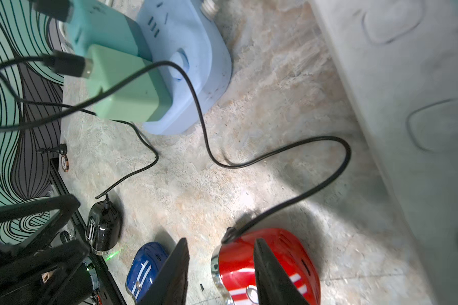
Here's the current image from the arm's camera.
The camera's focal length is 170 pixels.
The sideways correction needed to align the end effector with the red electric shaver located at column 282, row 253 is 3.7 cm right.
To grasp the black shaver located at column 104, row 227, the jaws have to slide left.
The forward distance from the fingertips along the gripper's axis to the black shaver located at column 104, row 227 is 11.3 cm.
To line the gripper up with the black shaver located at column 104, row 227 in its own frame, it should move 16.8 cm left and 11.8 cm down.
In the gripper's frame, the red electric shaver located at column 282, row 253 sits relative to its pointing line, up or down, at 0.7 cm down.
